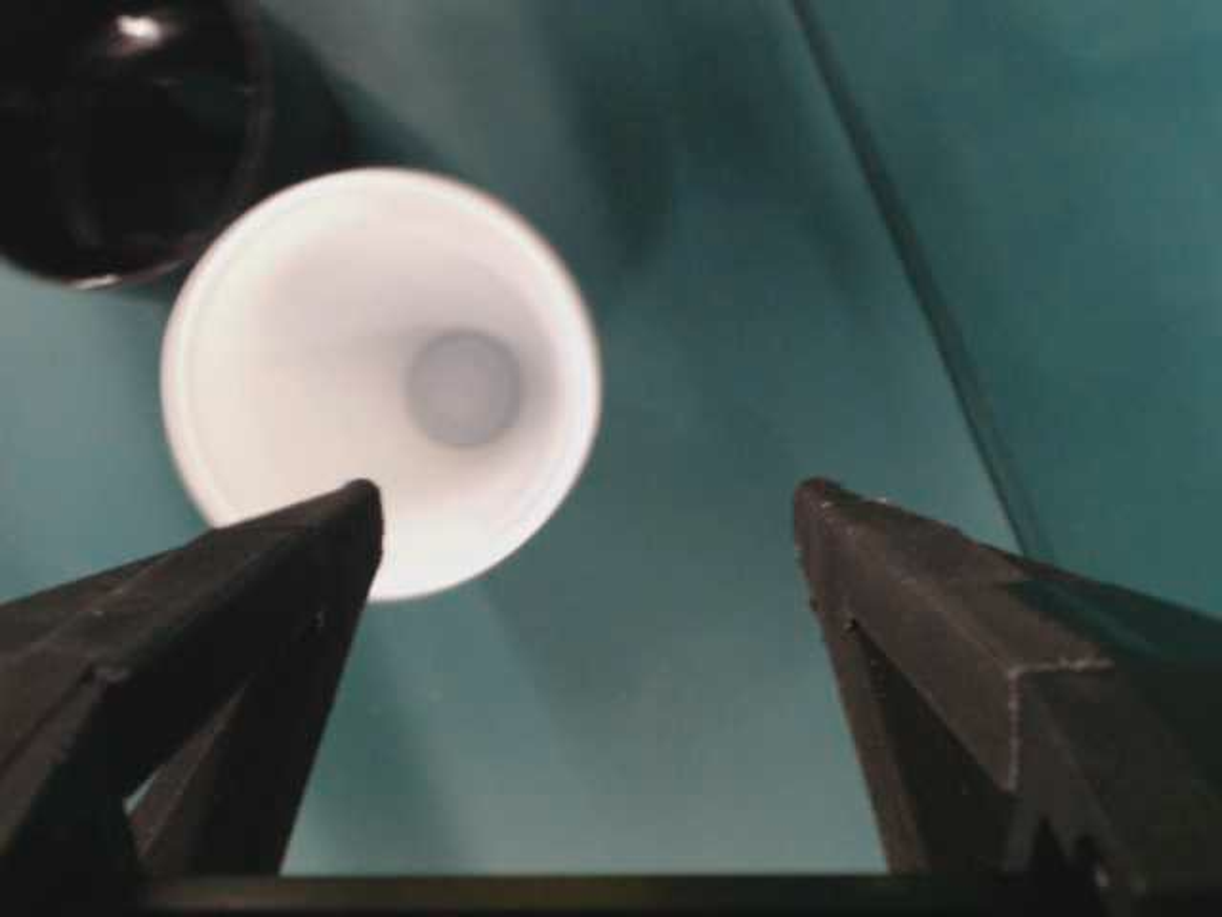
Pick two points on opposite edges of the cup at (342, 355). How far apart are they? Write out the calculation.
True size ~ 8.6 cm
Edge pixels: (188, 283), (582, 468)
Size in pixels = sqrt((582 - 188)**2 + (468 - 283)**2) = 435 px
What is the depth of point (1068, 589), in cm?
8.2
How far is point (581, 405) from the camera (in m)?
0.23
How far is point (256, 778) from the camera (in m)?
0.10
